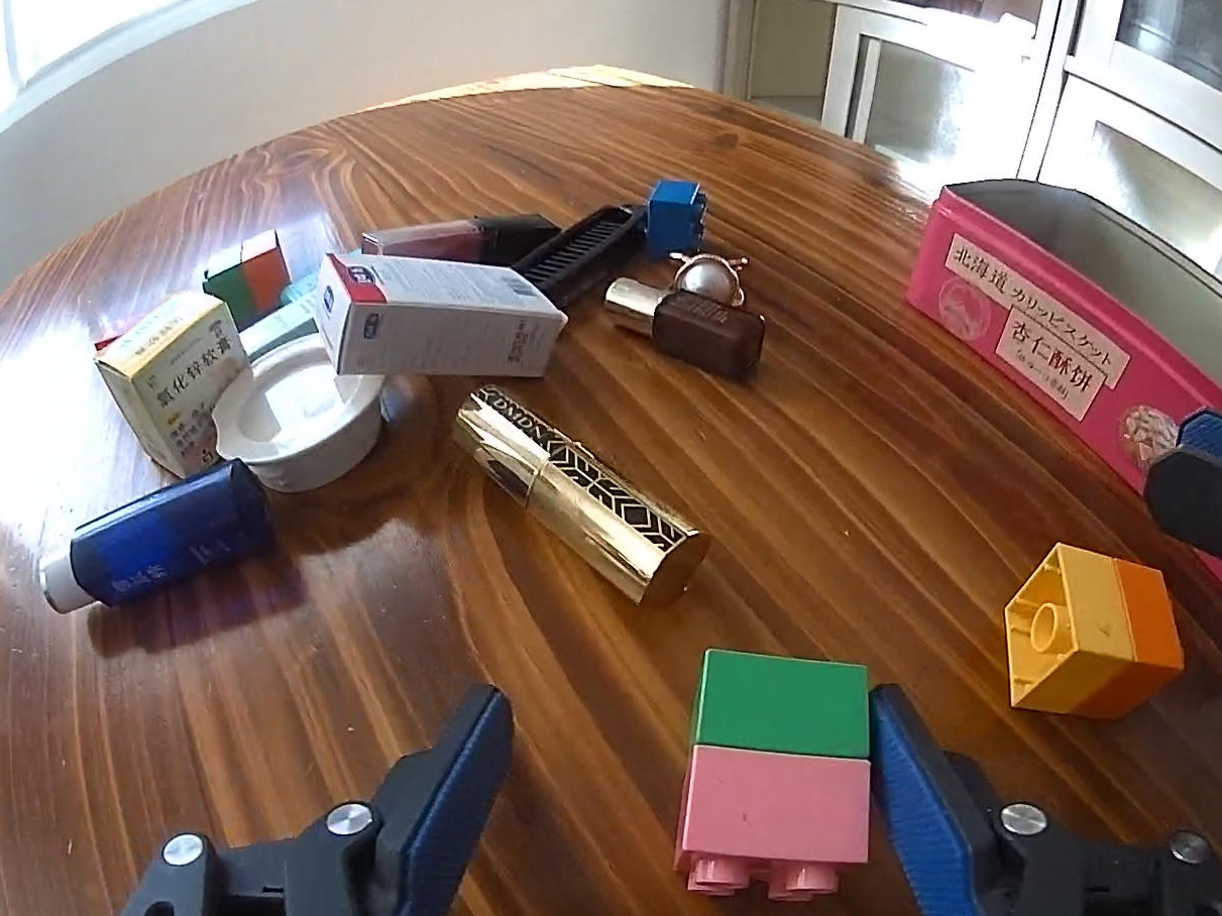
is the gold lipstick tube over 1 centimetre wide
Answer yes or no.
yes
Nearer to camera: the blue toy brick, or the white round lid? Use a full sentence.
Measured from the camera, the closer of the blue toy brick and the white round lid is the white round lid.
What's the depth to the gold lipstick tube? [cm] Use a full sentence.
From the viewpoint of this photo, the gold lipstick tube is 14.7 centimetres away.
